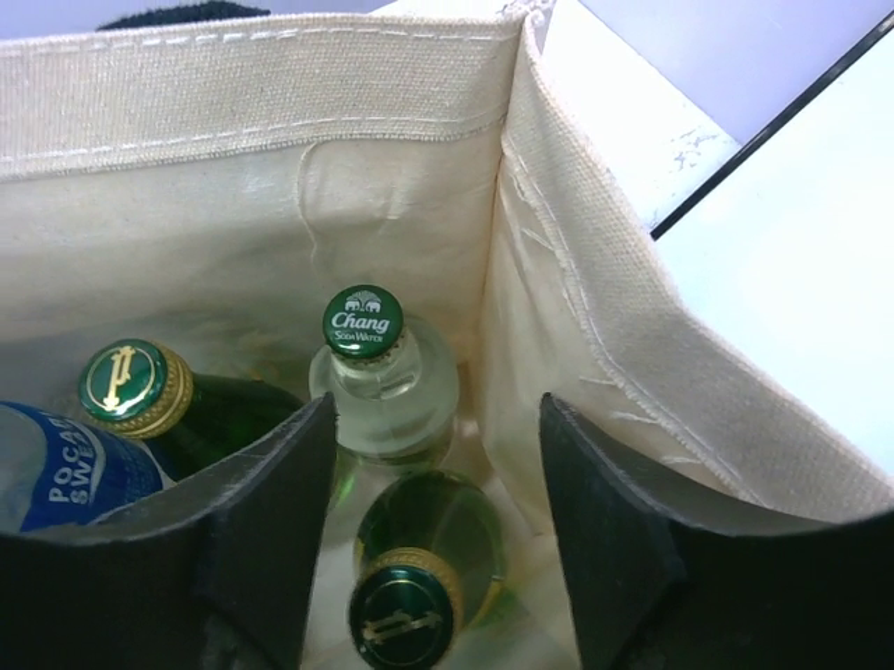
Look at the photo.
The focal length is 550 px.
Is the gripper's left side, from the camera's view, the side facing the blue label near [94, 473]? yes
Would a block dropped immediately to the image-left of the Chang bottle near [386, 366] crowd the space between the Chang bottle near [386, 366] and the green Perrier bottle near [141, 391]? yes
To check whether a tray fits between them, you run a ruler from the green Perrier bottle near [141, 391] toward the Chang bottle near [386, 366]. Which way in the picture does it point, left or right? right
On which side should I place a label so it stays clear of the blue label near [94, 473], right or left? right
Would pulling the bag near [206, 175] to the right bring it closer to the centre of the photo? yes
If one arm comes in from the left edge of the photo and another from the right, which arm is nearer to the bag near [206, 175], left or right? left
